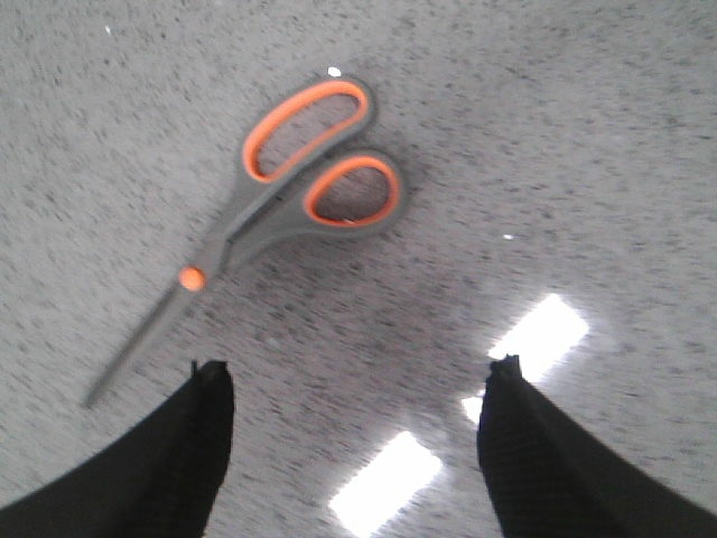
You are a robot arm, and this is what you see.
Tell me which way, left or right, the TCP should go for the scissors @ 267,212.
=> Should be left.
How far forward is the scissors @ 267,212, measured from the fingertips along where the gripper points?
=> Close to 15.0 cm.
